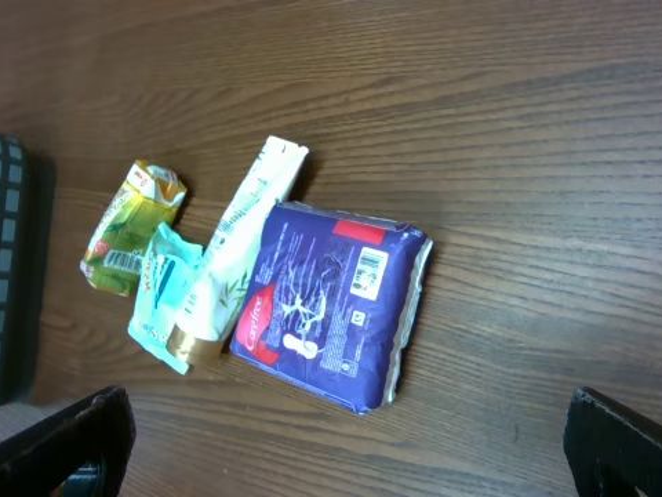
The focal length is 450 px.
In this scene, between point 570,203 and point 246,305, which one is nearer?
point 570,203

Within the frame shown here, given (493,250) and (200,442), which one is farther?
(200,442)

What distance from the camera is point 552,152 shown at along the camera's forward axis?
0.302 m

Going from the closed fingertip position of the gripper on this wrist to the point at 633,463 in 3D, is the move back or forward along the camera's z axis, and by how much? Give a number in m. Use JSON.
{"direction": "back", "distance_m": 0.023}

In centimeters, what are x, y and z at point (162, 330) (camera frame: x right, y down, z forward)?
(-16.2, 7.9, 43.4)

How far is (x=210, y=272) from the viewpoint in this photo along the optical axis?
15.16 inches

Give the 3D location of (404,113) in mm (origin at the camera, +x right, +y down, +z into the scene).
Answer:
(60, -109, 361)

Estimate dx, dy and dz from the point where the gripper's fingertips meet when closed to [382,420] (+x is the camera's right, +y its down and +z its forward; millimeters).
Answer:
(37, 98, 248)

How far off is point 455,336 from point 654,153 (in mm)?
174

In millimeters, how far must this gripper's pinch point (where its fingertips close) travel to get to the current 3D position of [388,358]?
213

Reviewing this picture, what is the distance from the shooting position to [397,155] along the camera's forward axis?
0.360 meters

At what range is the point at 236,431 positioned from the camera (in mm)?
412

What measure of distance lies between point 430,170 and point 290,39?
0.659ft

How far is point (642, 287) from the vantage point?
0.268 meters

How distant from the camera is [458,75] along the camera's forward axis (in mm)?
342

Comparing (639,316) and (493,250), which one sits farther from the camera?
(493,250)

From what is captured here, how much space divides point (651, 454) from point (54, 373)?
25.35 inches

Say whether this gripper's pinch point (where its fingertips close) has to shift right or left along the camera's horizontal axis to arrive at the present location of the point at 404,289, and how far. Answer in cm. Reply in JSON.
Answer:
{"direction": "right", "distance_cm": 4.7}

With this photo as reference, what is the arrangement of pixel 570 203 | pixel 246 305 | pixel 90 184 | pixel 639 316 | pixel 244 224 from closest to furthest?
1. pixel 639 316
2. pixel 570 203
3. pixel 246 305
4. pixel 244 224
5. pixel 90 184

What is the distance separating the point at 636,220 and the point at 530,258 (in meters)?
0.067

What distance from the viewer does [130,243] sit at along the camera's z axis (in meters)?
0.458

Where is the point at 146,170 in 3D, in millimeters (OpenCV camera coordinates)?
(-181, -77, 445)

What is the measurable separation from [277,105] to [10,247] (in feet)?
1.271

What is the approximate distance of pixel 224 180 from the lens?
1.486 ft

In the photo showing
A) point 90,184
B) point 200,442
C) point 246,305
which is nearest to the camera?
point 246,305

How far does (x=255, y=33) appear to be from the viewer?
453 mm

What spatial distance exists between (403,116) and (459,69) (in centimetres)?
5.5
